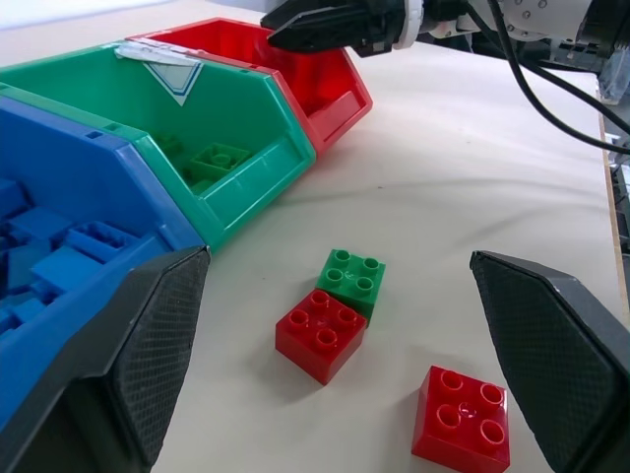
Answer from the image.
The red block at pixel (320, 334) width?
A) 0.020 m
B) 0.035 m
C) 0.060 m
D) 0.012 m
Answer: B
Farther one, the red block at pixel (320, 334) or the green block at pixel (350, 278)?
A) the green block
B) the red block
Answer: A
